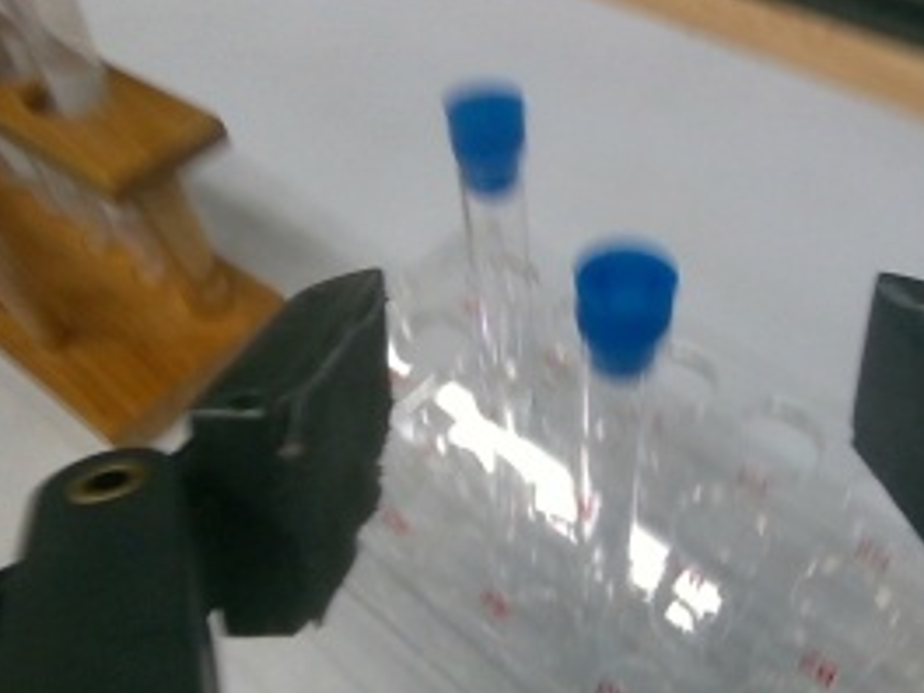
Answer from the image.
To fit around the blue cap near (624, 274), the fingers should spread 1.4 centimetres.
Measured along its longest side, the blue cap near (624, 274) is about 2.2 centimetres.
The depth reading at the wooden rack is 27.2 centimetres.
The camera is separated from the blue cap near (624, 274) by 12.0 centimetres.
